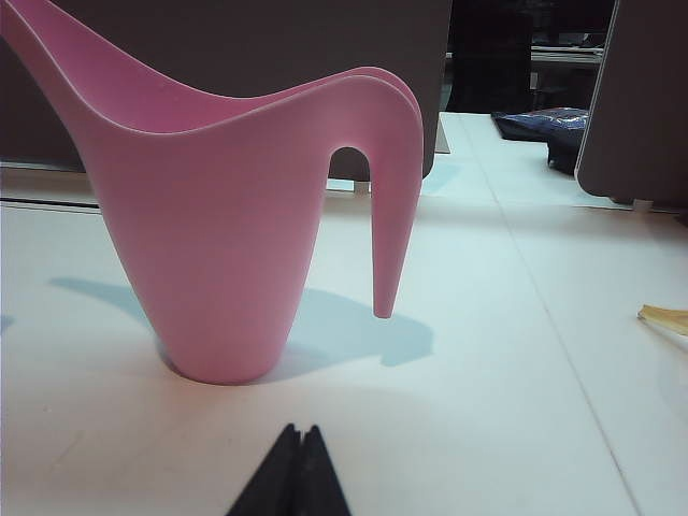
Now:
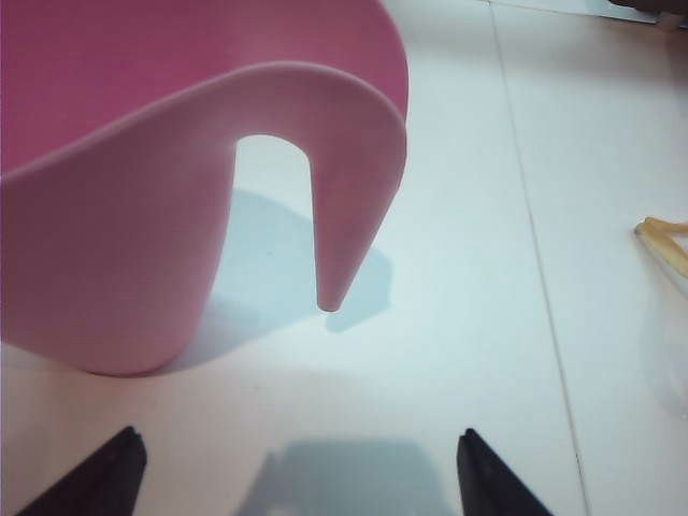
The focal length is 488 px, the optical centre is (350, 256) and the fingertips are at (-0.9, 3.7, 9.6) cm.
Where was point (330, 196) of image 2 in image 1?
[382, 180]
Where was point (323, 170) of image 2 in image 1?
[378, 161]
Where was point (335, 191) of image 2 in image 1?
[385, 177]
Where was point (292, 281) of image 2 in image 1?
[352, 336]
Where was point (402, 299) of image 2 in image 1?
[442, 350]
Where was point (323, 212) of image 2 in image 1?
[378, 197]
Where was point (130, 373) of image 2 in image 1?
[226, 381]
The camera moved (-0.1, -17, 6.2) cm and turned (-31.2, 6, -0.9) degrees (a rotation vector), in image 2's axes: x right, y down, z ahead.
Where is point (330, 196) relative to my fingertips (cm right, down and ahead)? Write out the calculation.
In image 1: (382, 180)
Lens distortion: small
Corrected for the turn = (382, 180) rotated by (31.2, -6, 0.9) degrees = (335, -154)
Shift in y = -154 - 196 = -350 px
Pixels from centre = -154 - 256 = -410 px
Depth = (focal length * move down - pixels from centre * move ahead) / shift = (488 * (-17) - (-410) * 6.2) / (-350) = (-8296 - (-2542)) / (-350) = -5754 / (-350) = 16.4 cm
Right of the camera = (x - centre x) * depth / focal length = (330 - 350) * 16.4 / 488 = -0.7 cm
Down from the camera = (y - centre y) * depth / focal length = (196 - 256) * 16.4 / 488 = -2.0 cm
Offset = (right, down, depth) - fingertips = (-0.7, -2.0, 16.4) - (-0.9, 3.7, 9.6) = (0.2, -5.7, 6.8) cm
Between the fingers? no
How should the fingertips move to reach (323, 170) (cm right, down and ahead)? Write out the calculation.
In image 1: (378, 161)
Lens distortion: small
Corrected for the turn = (378, 161) rotated by (31.2, -6, 0.9) degrees = (331, -186)
Shift in y = -186 - 170 = -356 px
Pixels from centre = -186 - 256 = -442 px
Depth = (focal length * move down - pixels from centre * move ahead) / shift = (488 * (-17) - (-442) * 6.2) / (-356) = (-8296 - (-2740.4)) / (-356) = -5555.6 / (-356) = 15.6 cm
Right of the camera = (x - centre x) * depth / focal length = (323 - 350) * 15.6 / 488 = -0.9 cm
Down from the camera = (y - centre y) * depth / focal length = (170 - 256) * 15.6 / 488 = -2.7 cm
Offset = (right, down, depth) - fingertips = (-0.9, -2.7, 15.6) - (-0.9, 3.7, 9.6) = (0.0, -6.4, 6.0) cm
Between the fingers? no
